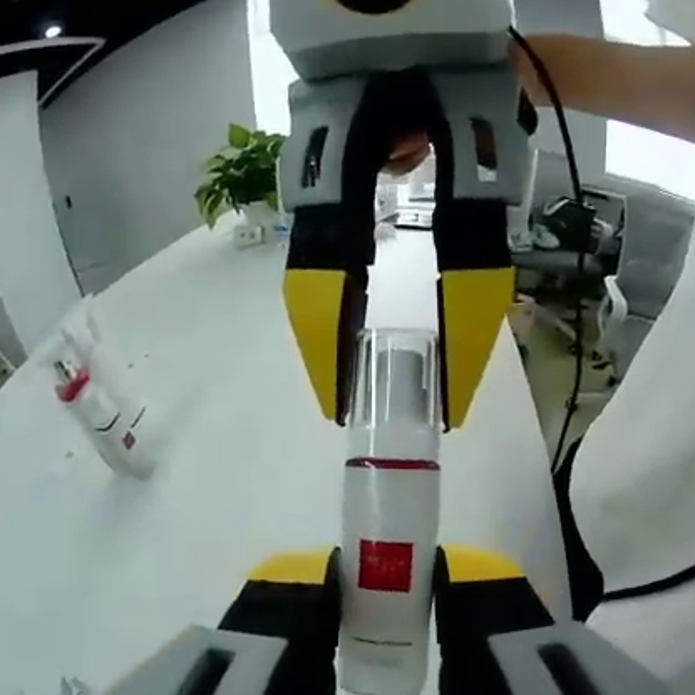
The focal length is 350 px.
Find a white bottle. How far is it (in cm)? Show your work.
Pixel: (392, 461)
Opposite edges: (343, 512), (437, 515)
Size in the image = √((437 - 343)² + (515 - 512)²) = 94 px
Actual size ≈ 2.8 cm
Distance from the camera = focal length × actual size / size in the image = 350 × 2.8 / 94 = 10.4 cm
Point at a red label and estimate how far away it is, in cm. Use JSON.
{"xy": [386, 563], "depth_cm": 9.0}
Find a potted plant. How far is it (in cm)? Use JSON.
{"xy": [240, 181], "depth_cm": 81.5}
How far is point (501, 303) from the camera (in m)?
0.093
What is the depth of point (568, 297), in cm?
168.6
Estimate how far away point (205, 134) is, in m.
1.809
